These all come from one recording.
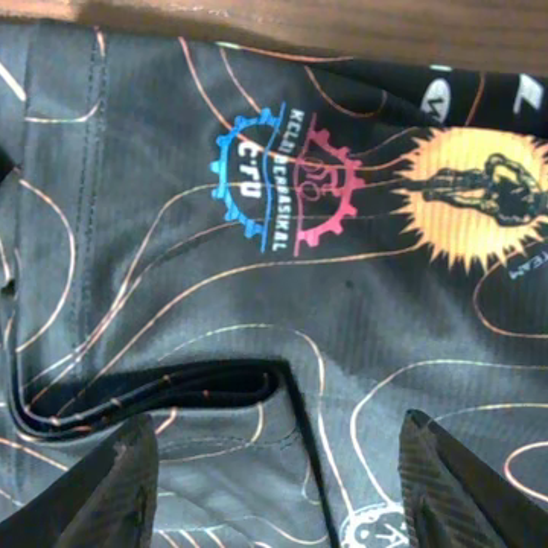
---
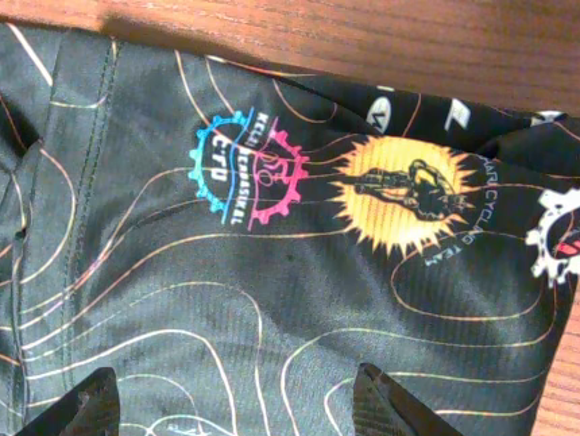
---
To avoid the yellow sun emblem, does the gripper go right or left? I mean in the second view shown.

left

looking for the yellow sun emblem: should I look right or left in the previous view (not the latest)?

right

